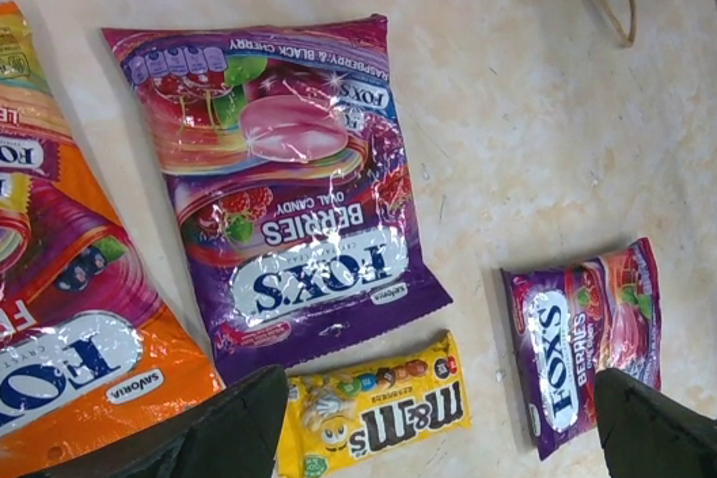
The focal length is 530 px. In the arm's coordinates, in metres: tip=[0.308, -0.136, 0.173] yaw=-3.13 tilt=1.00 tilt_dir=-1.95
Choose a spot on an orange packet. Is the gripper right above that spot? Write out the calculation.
Orange packet: at (97, 361)
Going straight down, the gripper lands at: (303, 357)
Gap right in the image ≈ -0.089 m
Gap up in the image ≈ 0.001 m
Image right, in the arm's axes = (cos(yaw), sin(yaw)) = (cos(-3.13), sin(-3.13)) = (-1.000, -0.012)
Image up, in the arm's axes = (-sin(yaw), cos(yaw)) = (0.012, -1.000)
Move = gap right × image right + gap up × image up = -0.089 × (-1.000, -0.012) + 0.001 × (0.012, -1.000) = (0.089, 0.000) m
Target = tip + move = (0.308, -0.136) + (0.089, 0.000) = (0.397, -0.136) m
Distance to move = √(0.089² + 0.000²) = 0.089 m
Lined up (within 0.02 m)? 0.089 ≥ 0.02, so no
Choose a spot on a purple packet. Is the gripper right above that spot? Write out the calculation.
Purple packet: at (585, 319)
Going straight down, the gripper lands at: (303, 357)
Gap right in the image ≈ 0.201 m
Gap up in the image ≈ 0.020 m
Image right, in the arm's axes = (cos(yaw), sin(yaw)) = (cos(-3.13), sin(-3.13)) = (-1.000, -0.012)
Image up, in the arm's axes = (-sin(yaw), cos(yaw)) = (0.012, -1.000)
Move = gap right × image right + gap up × image up = 0.201 × (-1.000, -0.012) + 0.020 × (0.012, -1.000) = (-0.201, -0.022) m
Target = tip + move = (0.308, -0.136) + (-0.201, -0.022) = (0.107, -0.158) m
Distance to move = √((-0.201)² + (-0.022)²) = 0.202 m
Lined up (within 0.02 m)? 0.202 ≥ 0.02, so no
